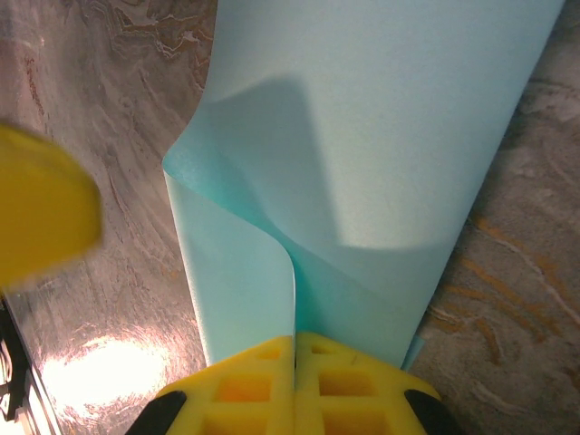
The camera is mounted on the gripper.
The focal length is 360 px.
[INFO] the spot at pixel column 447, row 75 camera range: 0.07 m
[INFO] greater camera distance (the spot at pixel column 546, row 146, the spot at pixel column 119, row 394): the spot at pixel column 119, row 394
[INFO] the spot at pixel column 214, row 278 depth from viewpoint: 0.12 m
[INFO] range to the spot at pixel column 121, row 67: 0.17 m
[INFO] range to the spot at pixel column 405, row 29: 0.08 m
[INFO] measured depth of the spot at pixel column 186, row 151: 0.13 m
